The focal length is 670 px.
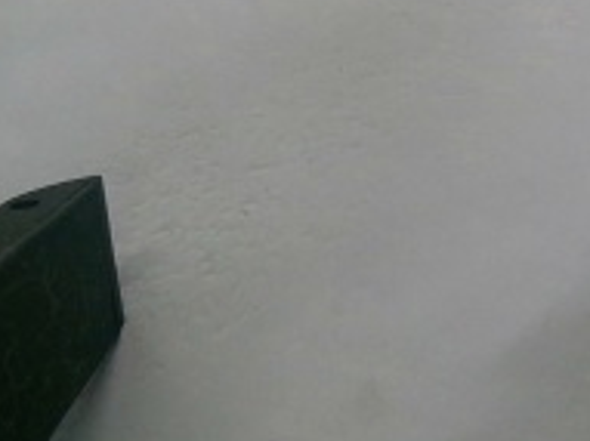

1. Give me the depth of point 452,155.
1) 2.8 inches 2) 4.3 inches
2)
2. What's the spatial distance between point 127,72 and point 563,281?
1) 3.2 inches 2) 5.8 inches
1)
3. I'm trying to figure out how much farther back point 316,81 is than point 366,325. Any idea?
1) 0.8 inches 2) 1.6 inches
1)
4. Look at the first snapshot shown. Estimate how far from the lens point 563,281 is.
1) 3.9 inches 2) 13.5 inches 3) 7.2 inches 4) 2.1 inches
1)
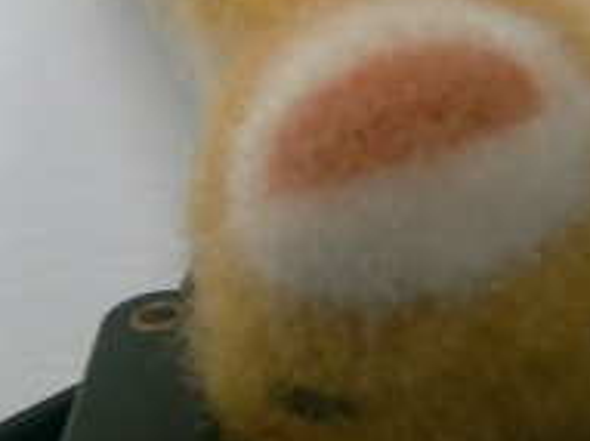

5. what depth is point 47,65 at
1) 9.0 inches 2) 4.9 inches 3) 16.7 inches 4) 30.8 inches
2)
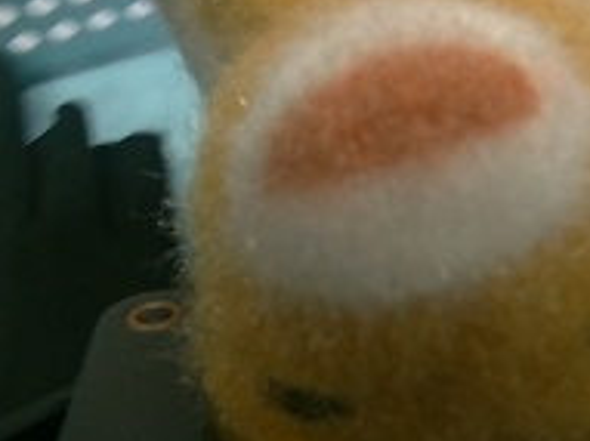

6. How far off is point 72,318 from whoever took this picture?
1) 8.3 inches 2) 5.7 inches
1)
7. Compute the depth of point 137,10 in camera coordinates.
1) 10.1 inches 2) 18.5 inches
1)
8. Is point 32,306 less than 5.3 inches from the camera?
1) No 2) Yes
1)
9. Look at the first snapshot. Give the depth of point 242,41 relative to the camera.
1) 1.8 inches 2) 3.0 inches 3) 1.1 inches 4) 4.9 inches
4)
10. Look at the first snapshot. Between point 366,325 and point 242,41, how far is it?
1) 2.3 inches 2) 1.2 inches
1)
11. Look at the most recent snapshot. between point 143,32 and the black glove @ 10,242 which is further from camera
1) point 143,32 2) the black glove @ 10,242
1)
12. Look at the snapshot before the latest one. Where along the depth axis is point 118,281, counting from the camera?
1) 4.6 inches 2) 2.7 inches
1)
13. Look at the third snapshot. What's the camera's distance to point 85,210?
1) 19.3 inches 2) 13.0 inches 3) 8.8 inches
3)
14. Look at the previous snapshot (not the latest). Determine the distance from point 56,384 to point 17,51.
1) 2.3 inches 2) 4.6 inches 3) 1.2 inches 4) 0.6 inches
1)
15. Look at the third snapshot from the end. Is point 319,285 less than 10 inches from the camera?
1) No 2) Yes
2)
